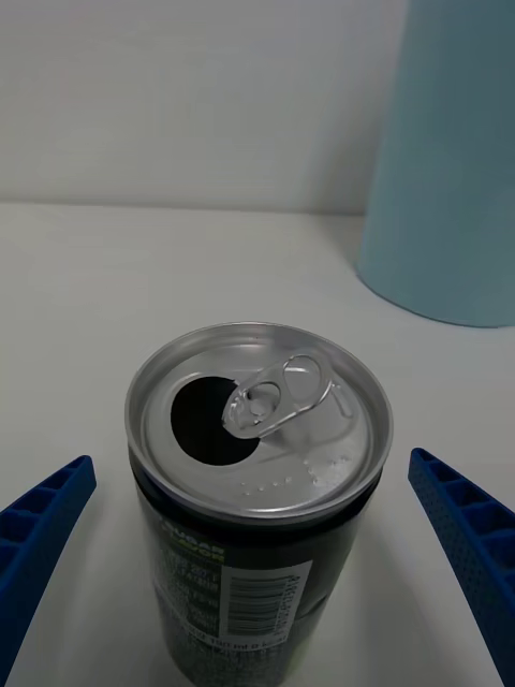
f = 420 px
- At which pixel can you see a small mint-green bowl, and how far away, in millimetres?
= not found
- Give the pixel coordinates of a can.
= (x=259, y=503)
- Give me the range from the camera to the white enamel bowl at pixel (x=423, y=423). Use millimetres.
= not in this picture
